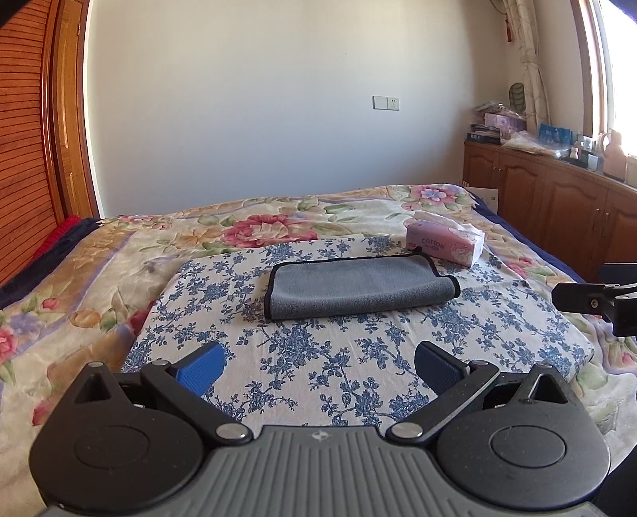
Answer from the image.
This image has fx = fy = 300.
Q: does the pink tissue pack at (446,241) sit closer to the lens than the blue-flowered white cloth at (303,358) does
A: nope
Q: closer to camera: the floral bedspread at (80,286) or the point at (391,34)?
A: Looks like the floral bedspread at (80,286).
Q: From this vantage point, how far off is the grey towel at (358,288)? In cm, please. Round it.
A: Maybe 48 centimetres.
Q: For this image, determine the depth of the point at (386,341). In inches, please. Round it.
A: About 15 inches from the camera.
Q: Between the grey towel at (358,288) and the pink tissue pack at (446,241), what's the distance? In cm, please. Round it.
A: They're about 23 centimetres apart.
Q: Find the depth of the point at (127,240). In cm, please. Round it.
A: Approximately 74 centimetres.
